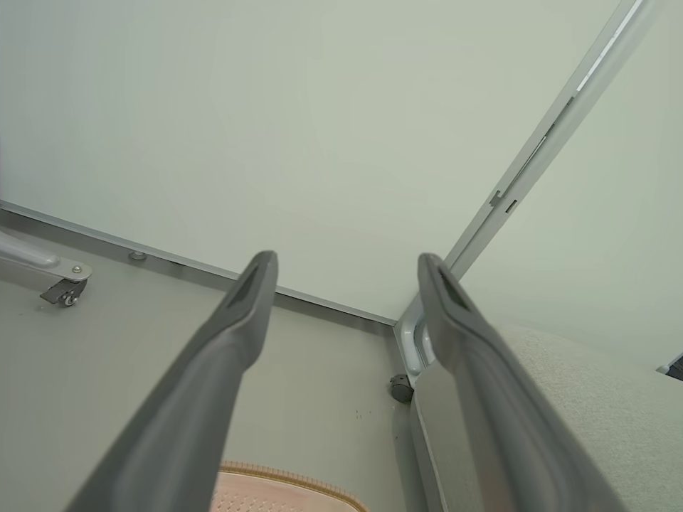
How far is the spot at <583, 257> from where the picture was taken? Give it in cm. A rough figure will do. About 88 cm.
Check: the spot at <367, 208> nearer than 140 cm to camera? Yes.
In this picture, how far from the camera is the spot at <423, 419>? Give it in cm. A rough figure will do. Its depth is about 65 cm.
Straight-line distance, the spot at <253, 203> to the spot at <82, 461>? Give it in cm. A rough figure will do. About 50 cm.
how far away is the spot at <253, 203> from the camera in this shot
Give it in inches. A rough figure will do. That's 28 in.
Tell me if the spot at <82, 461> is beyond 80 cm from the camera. No.
